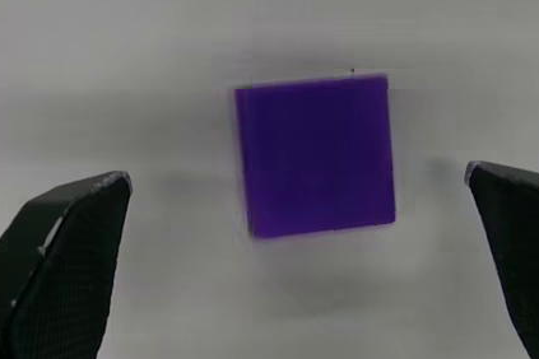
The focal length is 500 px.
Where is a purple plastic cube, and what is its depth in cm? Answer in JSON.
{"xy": [315, 154], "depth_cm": 10.6}
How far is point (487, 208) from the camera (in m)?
0.098
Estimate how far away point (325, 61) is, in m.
0.114
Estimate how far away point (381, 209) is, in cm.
10.9
